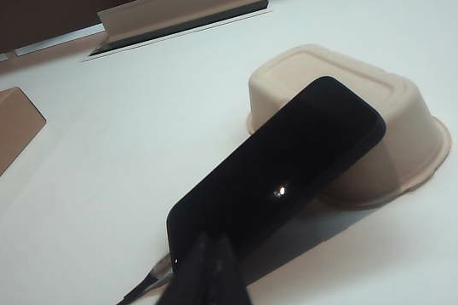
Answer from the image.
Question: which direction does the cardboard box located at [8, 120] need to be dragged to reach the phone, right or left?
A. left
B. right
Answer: B.

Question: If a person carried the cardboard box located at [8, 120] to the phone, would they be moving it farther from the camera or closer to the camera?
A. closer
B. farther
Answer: A.

